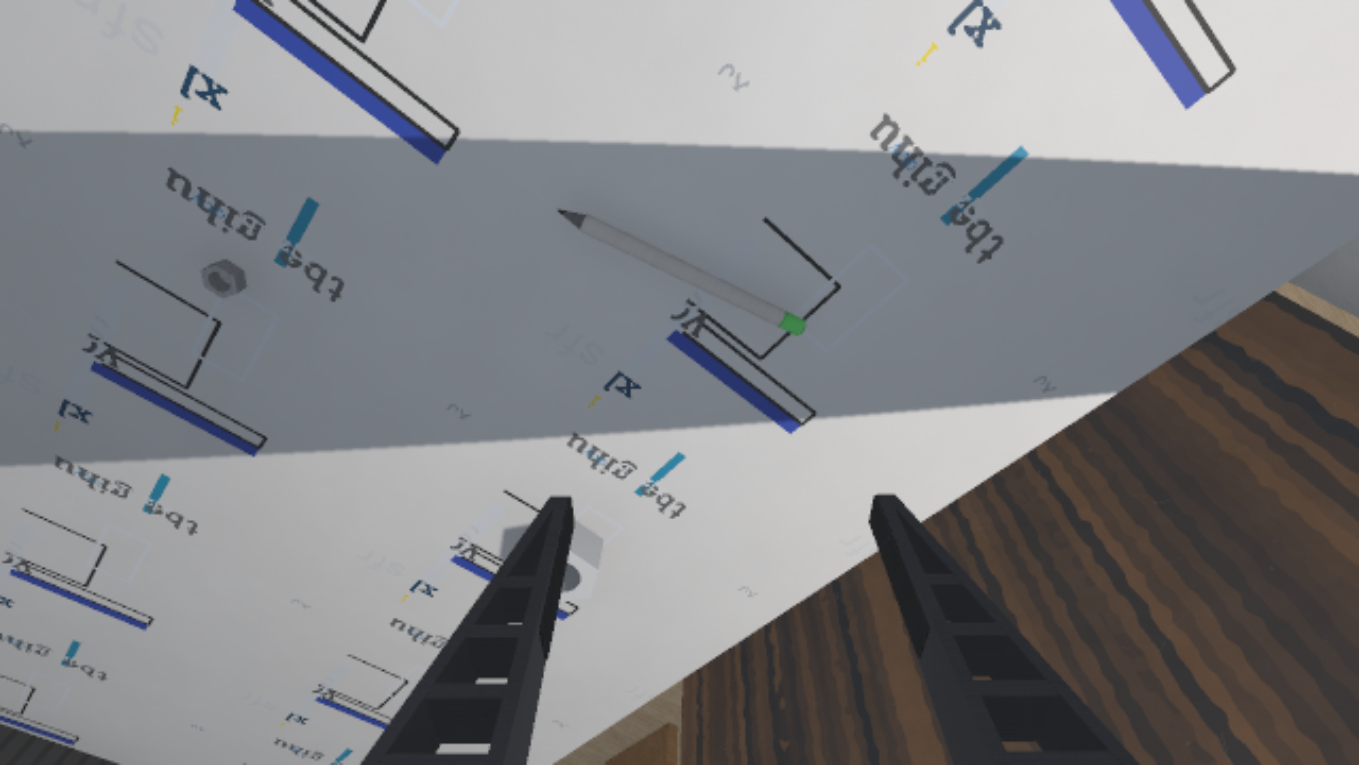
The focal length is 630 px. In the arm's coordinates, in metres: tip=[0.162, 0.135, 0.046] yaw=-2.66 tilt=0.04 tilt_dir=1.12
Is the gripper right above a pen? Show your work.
Pen: pixel (684, 270)
Spot straight below the gripper: (714, 307)
Error right in the picture ≈ -0.012 m
Error up in the picture ≈ 0.019 m
Picture right, in the arm's axes = (cos(yaw), sin(yaw)) = (cos(-2.66), sin(-2.66)) = (-0.886, -0.463)
Picture up, in the arm's axes = (-sin(yaw), cos(yaw)) = (0.463, -0.886)
Move = error right · picture right + error up · picture up = -0.012 · (-0.886, -0.463) + 0.019 · (0.463, -0.886) = (0.019, -0.011) m
Goal = tip + move = (0.162, 0.135) + (0.019, -0.011) = (0.181, 0.124) m
Distance to move = √(0.019² + (-0.011)²) = 0.022 m
Lined up (within 0.02 m)? 0.022 ≥ 0.02, so no
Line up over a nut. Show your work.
Nut: pixel (219, 283)
Spot straight below the gripper: (714, 307)
Error right in the picture ≈ -0.201 m
Error up in the picture ≈ 0.011 m
Picture right, in the arm's axes = (cos(yaw), sin(yaw)) = (cos(-2.66), sin(-2.66)) = (-0.886, -0.463)
Picture up, in the arm's axes = (-sin(yaw), cos(yaw)) = (0.463, -0.886)
Move = error right · picture right + error up · picture up = -0.201 · (-0.886, -0.463) + 0.011 · (0.463, -0.886) = (0.183, 0.083) m
Goal = tip + move = (0.162, 0.135) + (0.183, 0.083) = (0.345, 0.218) m
Distance to move = √(0.183² + 0.083²) = 0.201 m
Lined up before moving (within 0.02 m)? 0.201 ≥ 0.02, so no
